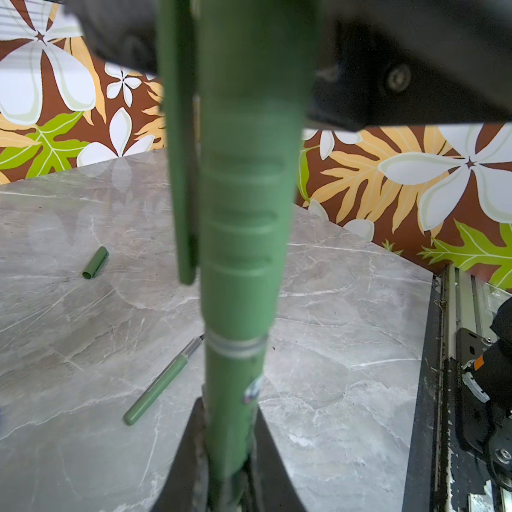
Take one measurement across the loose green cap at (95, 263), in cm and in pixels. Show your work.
Actual size ≈ 5.1 cm
Edges: (85, 278), (106, 249)
Size in the image = √((106 − 85)² + (278 − 249)²) = 36 px
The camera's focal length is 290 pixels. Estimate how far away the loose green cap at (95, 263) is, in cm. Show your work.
Depth = focal length × actual size / size in the image = 290 × 5.1 / 36 = 41.1 cm
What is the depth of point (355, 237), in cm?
61.8
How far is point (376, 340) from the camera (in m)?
0.406
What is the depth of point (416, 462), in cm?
29.0
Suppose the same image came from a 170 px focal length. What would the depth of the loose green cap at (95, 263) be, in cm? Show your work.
Depth = focal length × actual size / size in the image = 170 × 5.1 / 36 = 24.1 cm
